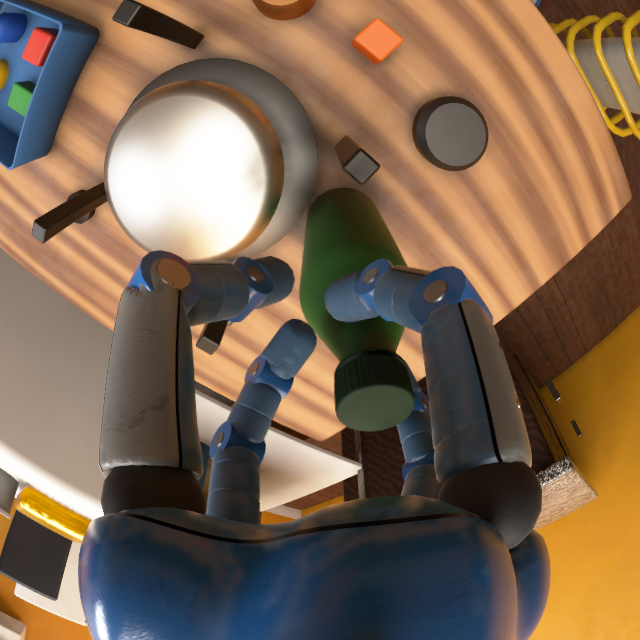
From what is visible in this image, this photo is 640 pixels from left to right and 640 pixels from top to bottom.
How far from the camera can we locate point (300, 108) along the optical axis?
0.205 metres

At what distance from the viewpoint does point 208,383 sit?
0.427 metres

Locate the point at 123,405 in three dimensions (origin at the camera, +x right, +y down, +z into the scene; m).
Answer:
(-0.034, 0.015, 0.045)

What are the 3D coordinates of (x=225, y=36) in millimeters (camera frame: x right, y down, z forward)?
(-78, -234, 177)

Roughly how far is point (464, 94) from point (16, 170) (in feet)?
1.611

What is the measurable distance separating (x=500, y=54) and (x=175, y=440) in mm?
340

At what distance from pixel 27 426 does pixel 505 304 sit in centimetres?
71.6

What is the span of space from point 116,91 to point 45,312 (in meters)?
0.480

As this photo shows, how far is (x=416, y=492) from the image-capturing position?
0.102m

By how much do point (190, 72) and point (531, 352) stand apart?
197.9 cm

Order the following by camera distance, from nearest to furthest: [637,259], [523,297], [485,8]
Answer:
[485,8], [523,297], [637,259]

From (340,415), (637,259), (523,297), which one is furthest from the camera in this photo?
(637,259)

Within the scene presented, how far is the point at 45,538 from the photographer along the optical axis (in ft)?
1.463

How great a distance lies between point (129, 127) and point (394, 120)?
0.208 meters

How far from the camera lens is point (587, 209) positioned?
10.09 inches

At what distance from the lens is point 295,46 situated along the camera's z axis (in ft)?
0.612

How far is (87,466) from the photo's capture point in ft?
1.208

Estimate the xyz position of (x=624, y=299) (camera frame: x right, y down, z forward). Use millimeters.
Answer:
(1916, -129, 1319)

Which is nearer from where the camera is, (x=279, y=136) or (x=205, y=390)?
(x=279, y=136)

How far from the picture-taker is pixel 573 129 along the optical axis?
205 millimetres

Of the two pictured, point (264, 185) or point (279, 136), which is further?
point (279, 136)

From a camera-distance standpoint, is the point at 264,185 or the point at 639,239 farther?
the point at 639,239

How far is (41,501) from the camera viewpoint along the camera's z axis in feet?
1.055
